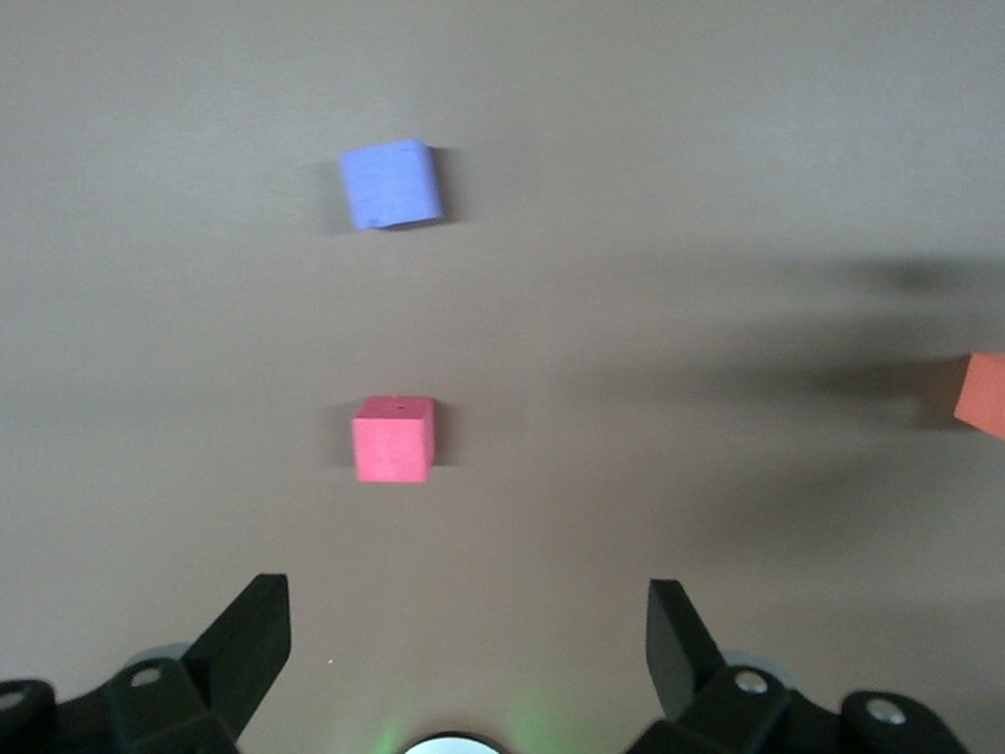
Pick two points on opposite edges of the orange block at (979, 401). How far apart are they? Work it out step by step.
True size ≈ 6.9 cm
Opposite edges: (979, 354), (979, 429)
Apparent size = 429 − 354 = 75 px
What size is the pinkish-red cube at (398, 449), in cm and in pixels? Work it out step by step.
True size ≈ 7.9 cm
Opposite edges: (398, 396), (398, 483)
Apparent size = 483 − 396 = 87 px
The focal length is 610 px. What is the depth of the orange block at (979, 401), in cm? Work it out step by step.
Distance from the camera = focal length × true size ÷ apparent size = 610 × 6.9 ÷ 75 = 56.1 cm
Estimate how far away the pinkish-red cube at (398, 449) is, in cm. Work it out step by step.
Distance from the camera = focal length × true size ÷ apparent size = 610 × 7.9 ÷ 87 = 55.4 cm
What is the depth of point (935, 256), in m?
0.531
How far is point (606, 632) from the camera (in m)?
0.642
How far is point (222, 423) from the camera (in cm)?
58.2
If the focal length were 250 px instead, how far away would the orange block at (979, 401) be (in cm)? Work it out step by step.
Distance from the camera = focal length × true size ÷ apparent size = 250 × 6.9 ÷ 75 = 23.0 cm
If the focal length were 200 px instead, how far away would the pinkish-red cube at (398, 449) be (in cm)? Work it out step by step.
Distance from the camera = focal length × true size ÷ apparent size = 200 × 7.9 ÷ 87 = 18.2 cm
